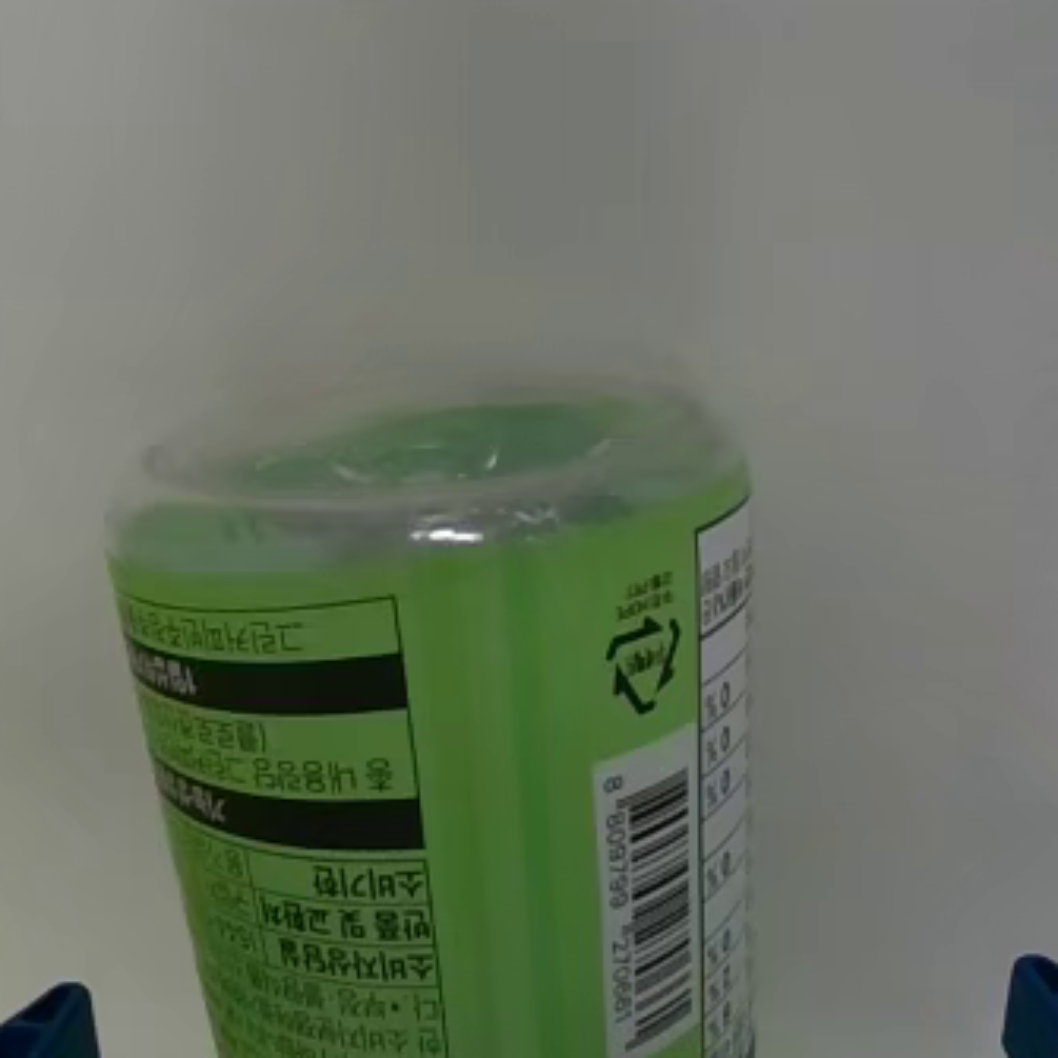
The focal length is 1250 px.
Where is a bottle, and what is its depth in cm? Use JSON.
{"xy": [478, 1031], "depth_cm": 11.2}
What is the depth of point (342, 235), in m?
0.15
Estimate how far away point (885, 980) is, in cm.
16.4
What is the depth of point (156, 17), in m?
0.15
